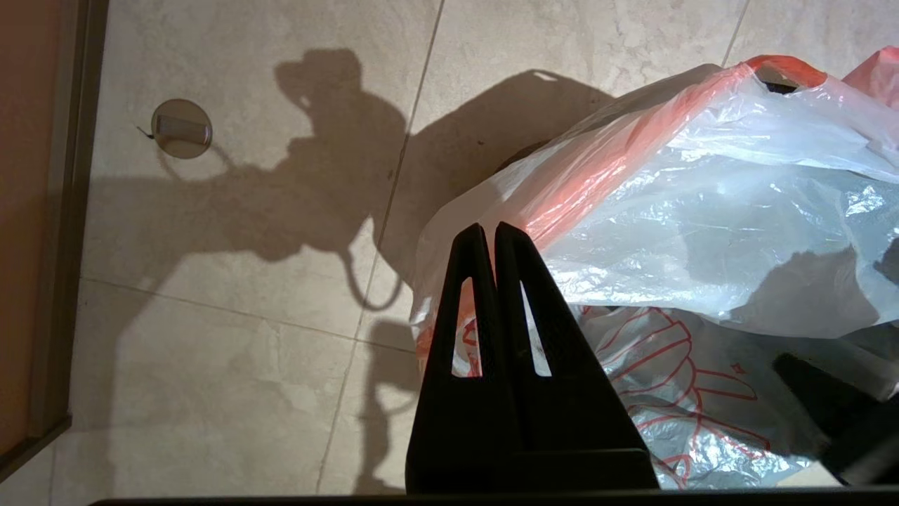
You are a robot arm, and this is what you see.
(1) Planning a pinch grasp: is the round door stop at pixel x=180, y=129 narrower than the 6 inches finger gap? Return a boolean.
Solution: true
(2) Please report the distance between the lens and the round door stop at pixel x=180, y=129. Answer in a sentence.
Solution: From where the picture was taken, the round door stop at pixel x=180, y=129 is about 18.6 inches away.
